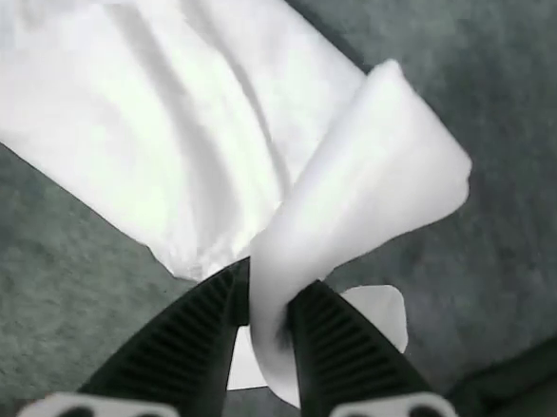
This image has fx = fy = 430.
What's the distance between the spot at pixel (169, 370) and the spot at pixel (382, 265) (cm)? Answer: 16.4
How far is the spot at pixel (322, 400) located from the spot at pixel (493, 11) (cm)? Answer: 18.6
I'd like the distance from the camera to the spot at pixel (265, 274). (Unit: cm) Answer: 12.5
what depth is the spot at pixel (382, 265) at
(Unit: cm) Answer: 23.1
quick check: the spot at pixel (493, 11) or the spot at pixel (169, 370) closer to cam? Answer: spot at pixel (169, 370)
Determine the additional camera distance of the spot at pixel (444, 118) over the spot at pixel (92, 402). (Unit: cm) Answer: 13.1
